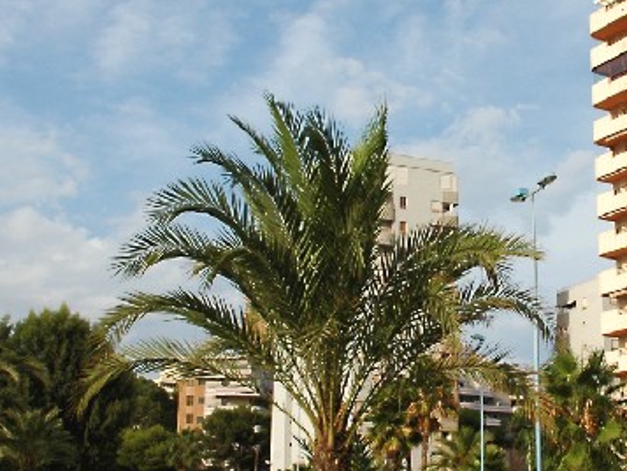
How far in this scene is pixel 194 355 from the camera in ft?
53.8

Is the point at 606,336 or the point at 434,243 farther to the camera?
the point at 606,336

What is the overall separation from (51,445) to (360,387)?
42294 millimetres

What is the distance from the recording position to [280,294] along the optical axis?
51.6 ft

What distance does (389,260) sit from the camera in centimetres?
1608

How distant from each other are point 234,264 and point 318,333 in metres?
1.55

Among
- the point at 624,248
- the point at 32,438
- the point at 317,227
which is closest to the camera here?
the point at 317,227

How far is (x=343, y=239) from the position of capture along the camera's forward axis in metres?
15.6

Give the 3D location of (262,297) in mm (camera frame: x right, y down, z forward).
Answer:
(-691, 865, 15998)

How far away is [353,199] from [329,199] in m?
0.41

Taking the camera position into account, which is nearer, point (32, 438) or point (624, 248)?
point (32, 438)

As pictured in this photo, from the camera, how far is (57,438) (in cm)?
5721

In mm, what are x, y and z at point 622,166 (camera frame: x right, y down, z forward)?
(18087, -4074, 65227)

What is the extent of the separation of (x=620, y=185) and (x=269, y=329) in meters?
55.2

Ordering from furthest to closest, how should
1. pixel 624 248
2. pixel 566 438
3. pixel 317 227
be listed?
pixel 624 248 → pixel 566 438 → pixel 317 227

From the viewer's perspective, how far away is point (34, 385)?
62.7 meters

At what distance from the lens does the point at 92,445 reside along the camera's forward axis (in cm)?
6496

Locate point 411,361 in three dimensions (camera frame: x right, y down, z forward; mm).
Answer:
(1399, 1786, 16144)

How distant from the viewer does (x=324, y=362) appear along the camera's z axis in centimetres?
1566

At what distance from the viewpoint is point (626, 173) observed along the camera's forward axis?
66.2 m

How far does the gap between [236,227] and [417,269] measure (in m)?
2.56

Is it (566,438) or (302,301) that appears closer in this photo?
(302,301)

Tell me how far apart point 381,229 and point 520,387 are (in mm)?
3059
